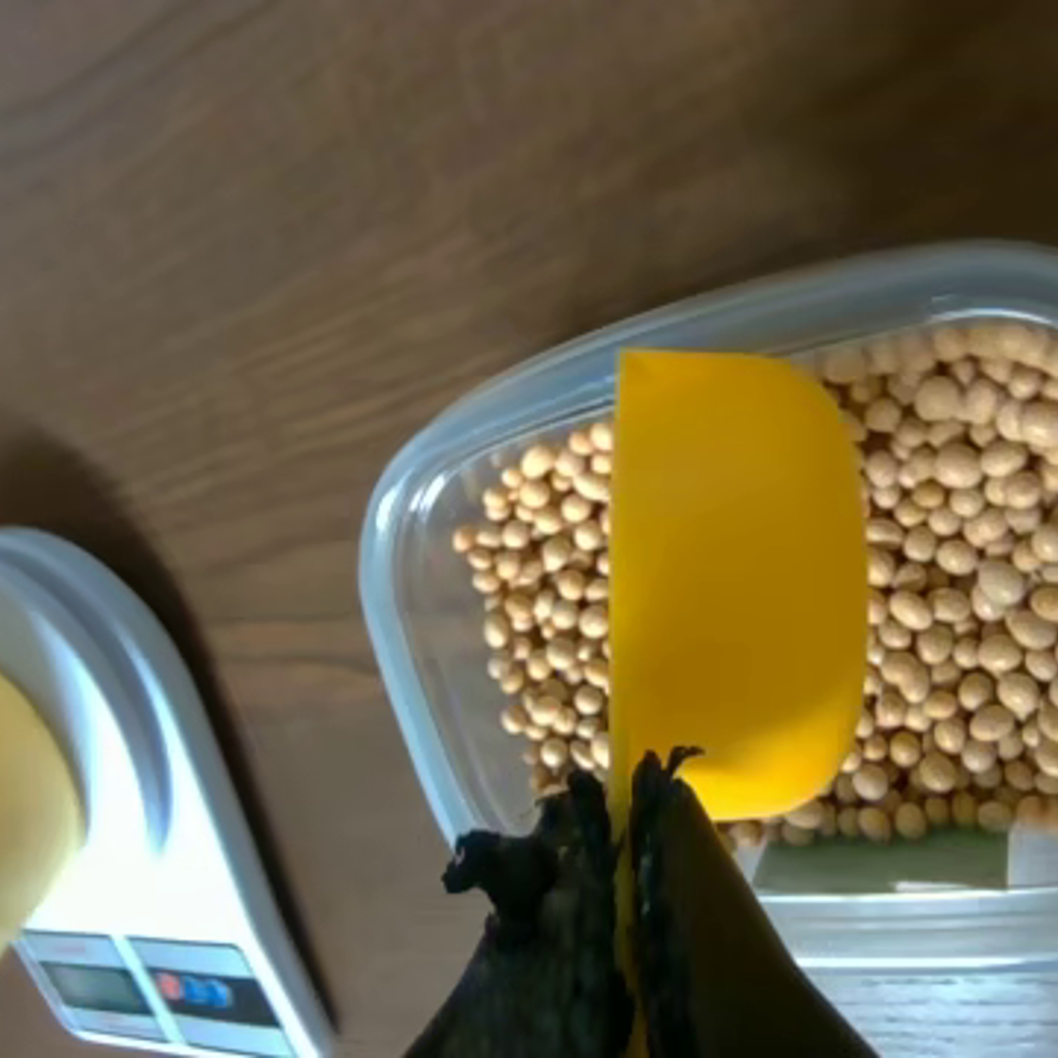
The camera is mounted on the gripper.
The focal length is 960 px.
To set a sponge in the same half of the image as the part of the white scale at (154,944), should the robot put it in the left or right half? Left
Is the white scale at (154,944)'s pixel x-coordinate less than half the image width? Yes
